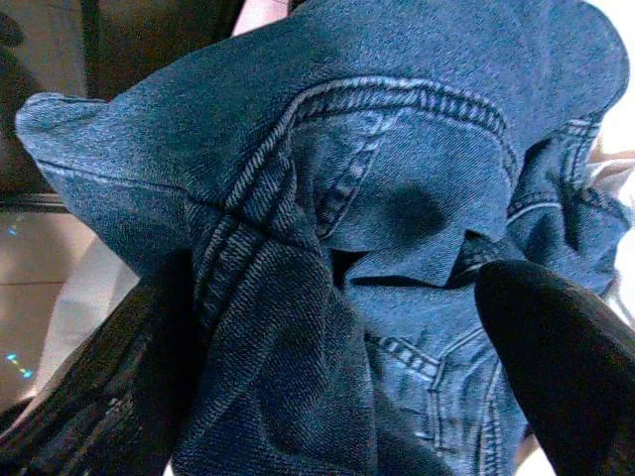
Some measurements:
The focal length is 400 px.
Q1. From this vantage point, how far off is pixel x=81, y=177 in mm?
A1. 93 mm

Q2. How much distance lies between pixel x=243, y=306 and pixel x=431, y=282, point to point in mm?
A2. 85 mm

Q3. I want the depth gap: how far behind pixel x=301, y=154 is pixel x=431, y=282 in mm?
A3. 46 mm

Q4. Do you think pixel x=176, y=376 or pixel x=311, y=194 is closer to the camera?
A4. pixel x=176, y=376

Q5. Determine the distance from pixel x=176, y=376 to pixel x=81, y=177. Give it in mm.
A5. 53 mm

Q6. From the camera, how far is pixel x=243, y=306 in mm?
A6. 73 mm

